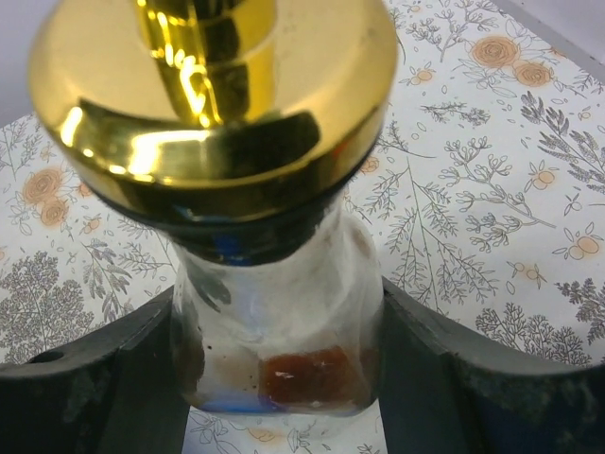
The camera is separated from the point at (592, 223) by 11 inches.
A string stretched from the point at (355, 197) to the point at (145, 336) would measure 10 inches.
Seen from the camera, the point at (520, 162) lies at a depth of 13 inches.
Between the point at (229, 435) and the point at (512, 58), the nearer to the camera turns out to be the point at (229, 435).
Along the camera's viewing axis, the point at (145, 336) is 3 inches out.
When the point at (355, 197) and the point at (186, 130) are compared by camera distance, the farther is the point at (355, 197).
